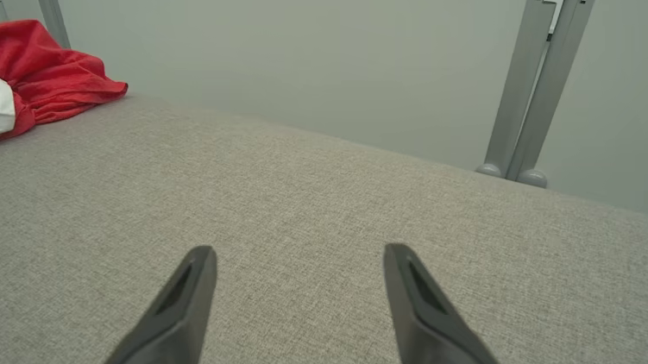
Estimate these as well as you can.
Between the plain pale wall near (x=293, y=19) and pixel (x=318, y=200), the one closer to the camera is pixel (x=318, y=200).
Along the optical axis, pixel (x=290, y=268) is offset behind pixel (x=219, y=321) by 1.4 in.
The extra depth of pixel (x=265, y=49) over pixel (x=544, y=131) is 4.0 in.
Along the camera's viewing axis, pixel (x=381, y=325) is 8.2 in out.
Between pixel (x=544, y=131) and the plain pale wall near (x=293, y=19), the distance is 14.9 in.
The camera is separated from pixel (x=597, y=183) by 22.7 in.
